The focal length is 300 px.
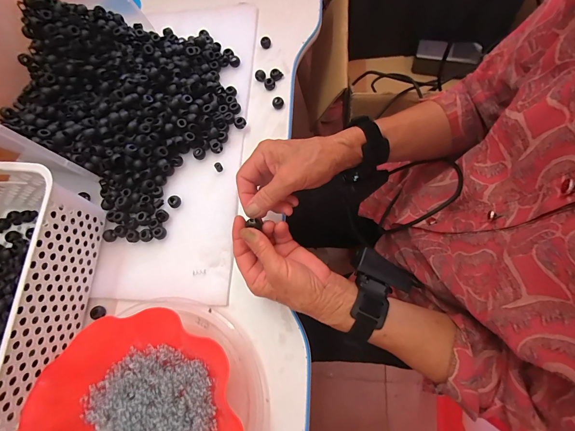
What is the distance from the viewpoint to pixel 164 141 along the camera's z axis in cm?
43.3

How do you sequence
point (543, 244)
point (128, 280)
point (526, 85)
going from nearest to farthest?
1. point (543, 244)
2. point (526, 85)
3. point (128, 280)

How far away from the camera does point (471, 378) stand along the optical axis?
0.945 feet

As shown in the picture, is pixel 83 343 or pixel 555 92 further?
pixel 83 343

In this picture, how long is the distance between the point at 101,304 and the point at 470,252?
0.462 meters

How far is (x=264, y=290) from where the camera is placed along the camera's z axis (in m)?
0.329

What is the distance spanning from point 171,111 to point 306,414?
0.439 metres

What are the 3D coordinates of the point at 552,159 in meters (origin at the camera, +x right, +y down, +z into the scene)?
(0.205, -0.043, 0.228)

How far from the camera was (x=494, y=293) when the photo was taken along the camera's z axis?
9.97 inches

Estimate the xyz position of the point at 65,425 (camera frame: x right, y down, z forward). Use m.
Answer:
(-0.241, 0.229, 0.321)

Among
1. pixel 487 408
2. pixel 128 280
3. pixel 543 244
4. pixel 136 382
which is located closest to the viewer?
pixel 543 244

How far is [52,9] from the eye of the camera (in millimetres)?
461

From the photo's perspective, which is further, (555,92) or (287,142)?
(287,142)

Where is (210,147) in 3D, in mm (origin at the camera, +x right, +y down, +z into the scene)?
(-115, -102, 440)

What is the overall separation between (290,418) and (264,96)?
0.450m

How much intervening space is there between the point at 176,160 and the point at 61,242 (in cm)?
17.5

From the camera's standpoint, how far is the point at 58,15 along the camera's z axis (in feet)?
1.520

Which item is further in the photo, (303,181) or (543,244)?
(303,181)

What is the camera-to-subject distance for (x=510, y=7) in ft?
1.918

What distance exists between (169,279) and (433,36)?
0.720 metres

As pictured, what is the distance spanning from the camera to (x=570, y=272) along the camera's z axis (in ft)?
0.638

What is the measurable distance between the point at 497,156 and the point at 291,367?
320 mm

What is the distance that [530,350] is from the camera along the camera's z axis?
0.210 metres
